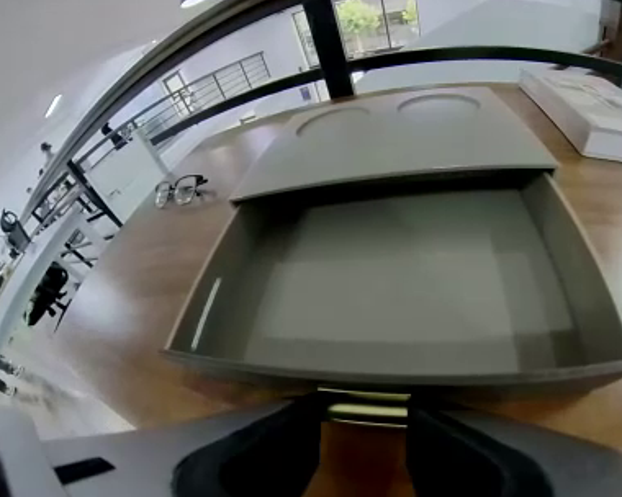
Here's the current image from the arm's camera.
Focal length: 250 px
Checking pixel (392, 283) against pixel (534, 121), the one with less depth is pixel (392, 283).
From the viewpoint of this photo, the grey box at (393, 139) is 0.16m away.
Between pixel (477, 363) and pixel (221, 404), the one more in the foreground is pixel (477, 363).
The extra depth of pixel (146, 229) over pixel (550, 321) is 0.32m.
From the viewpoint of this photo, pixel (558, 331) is 0.08m away.
